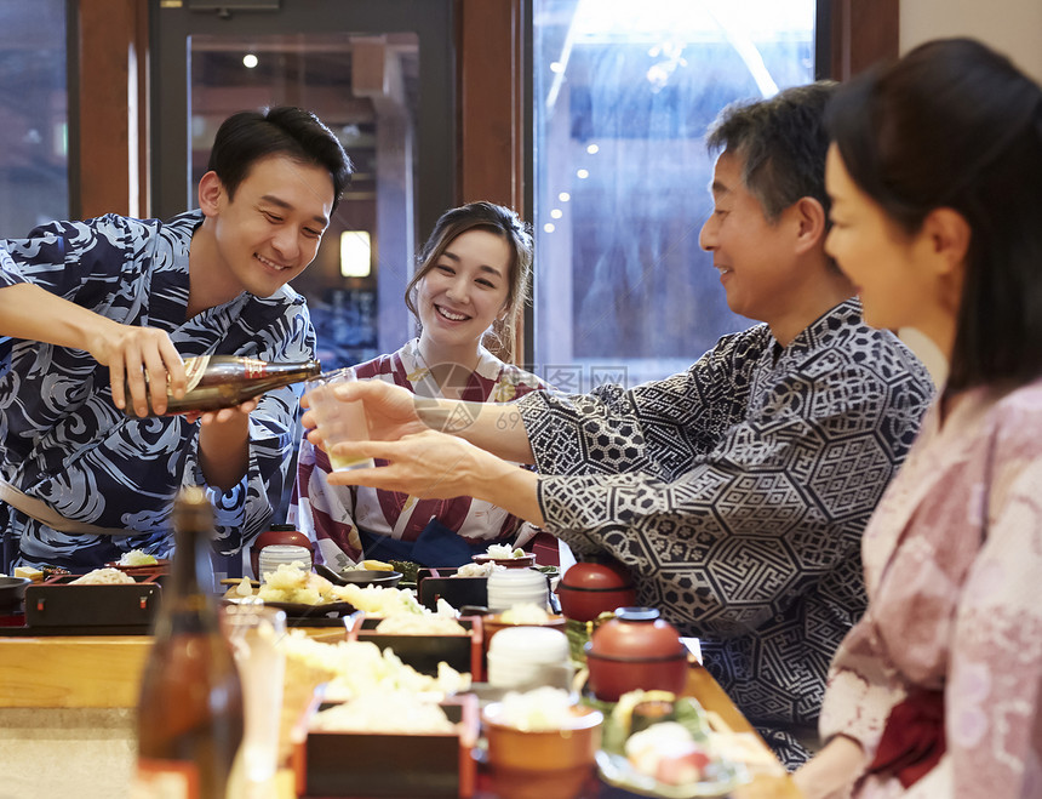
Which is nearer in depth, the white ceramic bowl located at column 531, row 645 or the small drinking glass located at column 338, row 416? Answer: white ceramic bowl
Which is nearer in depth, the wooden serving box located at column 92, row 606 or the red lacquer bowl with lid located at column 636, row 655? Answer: red lacquer bowl with lid
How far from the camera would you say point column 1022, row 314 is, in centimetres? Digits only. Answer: 156.3
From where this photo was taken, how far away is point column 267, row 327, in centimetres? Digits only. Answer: 285.2
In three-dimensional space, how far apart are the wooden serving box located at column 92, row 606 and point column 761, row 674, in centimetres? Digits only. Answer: 88.5
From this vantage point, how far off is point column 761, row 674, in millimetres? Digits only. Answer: 2042
